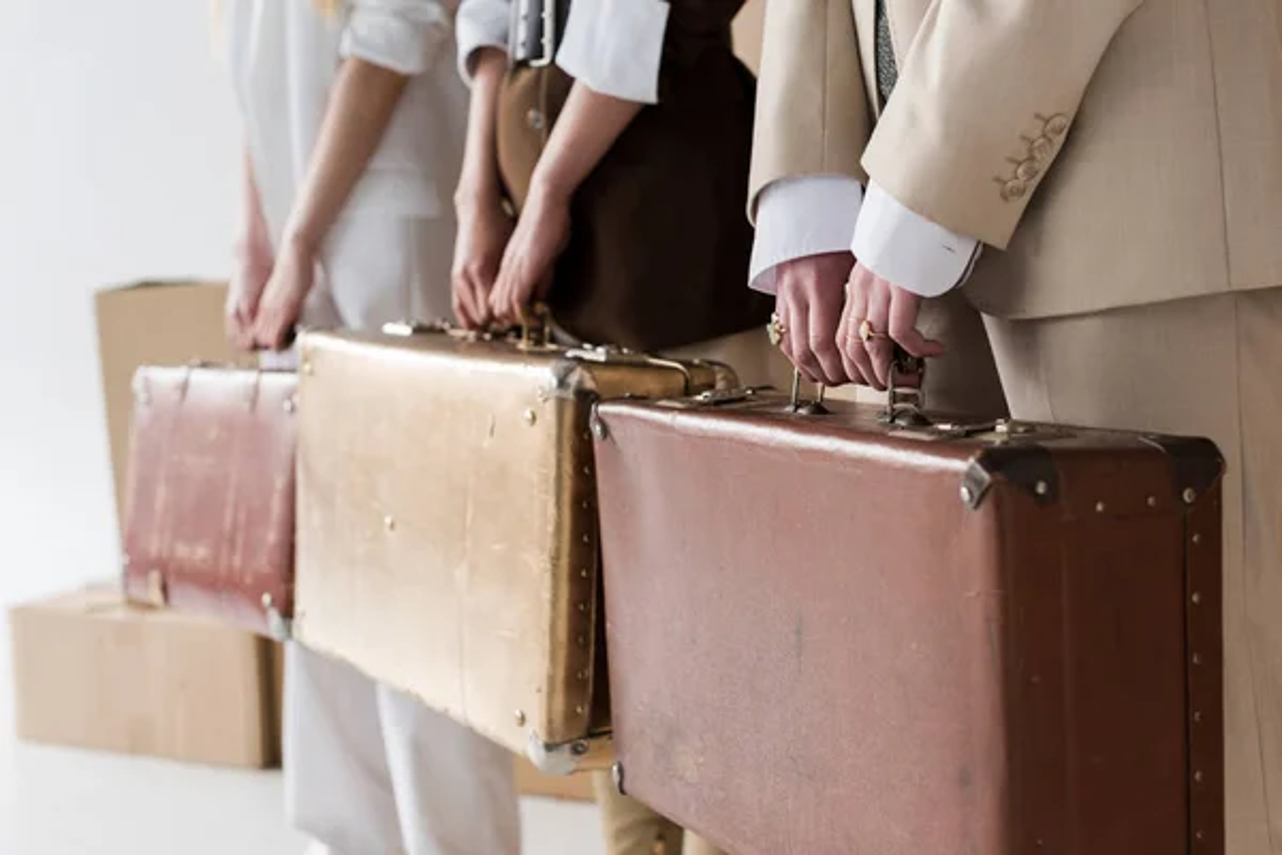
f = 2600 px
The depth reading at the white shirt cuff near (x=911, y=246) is 1.83 meters.
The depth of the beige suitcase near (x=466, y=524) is 2.34 meters.
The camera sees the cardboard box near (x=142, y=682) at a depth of 3.89 meters.
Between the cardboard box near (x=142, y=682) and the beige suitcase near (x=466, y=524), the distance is 1.68 meters.
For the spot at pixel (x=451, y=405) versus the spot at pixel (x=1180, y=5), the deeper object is the spot at pixel (x=451, y=405).
